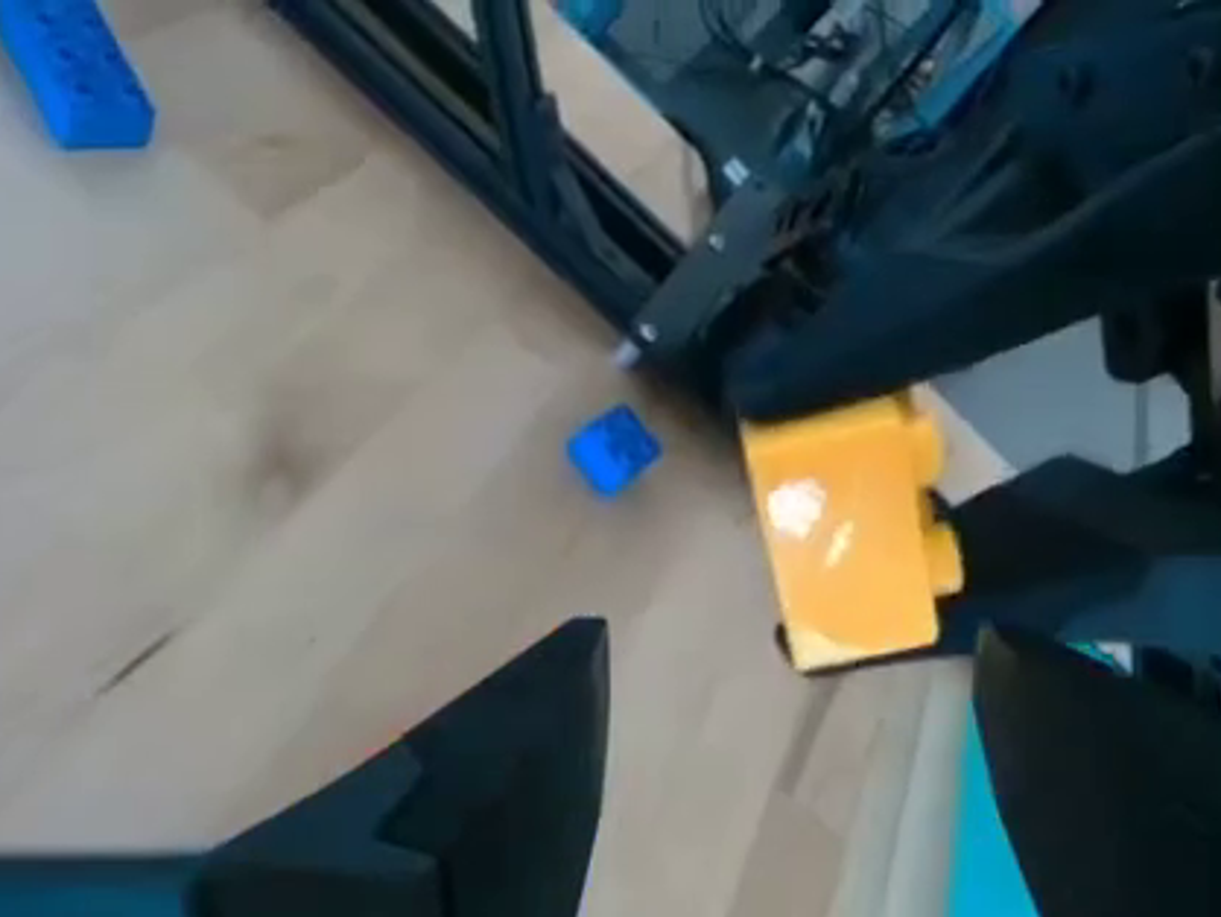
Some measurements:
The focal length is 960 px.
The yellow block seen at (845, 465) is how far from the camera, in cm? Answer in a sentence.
Relative to the camera, the yellow block seen at (845, 465) sits at a depth of 12.1 cm.
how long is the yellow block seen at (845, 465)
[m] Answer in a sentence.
Measured along its longest side, the yellow block seen at (845, 465) is about 0.034 m.
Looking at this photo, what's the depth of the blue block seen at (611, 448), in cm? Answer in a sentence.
The camera is separated from the blue block seen at (611, 448) by 44.7 cm.
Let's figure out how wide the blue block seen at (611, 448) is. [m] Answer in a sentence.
The true width of the blue block seen at (611, 448) is 0.037 m.
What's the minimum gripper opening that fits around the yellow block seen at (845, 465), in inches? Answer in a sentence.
The width of the yellow block seen at (845, 465) is 0.8 in.
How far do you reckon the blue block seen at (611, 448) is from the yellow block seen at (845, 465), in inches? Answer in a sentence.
The segment joining the blue block seen at (611, 448) and the yellow block seen at (845, 465) has a length of 13.1 in.
